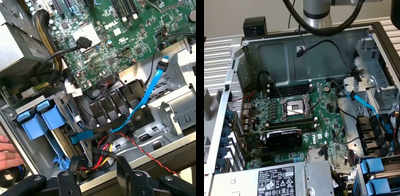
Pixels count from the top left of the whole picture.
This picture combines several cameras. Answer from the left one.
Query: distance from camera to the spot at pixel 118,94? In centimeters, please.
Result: 28.0
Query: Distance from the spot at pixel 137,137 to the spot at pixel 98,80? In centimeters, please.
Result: 13.9
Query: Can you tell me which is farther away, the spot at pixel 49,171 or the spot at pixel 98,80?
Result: spot at pixel 98,80
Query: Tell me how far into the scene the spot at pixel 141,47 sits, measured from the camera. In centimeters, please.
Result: 33.8
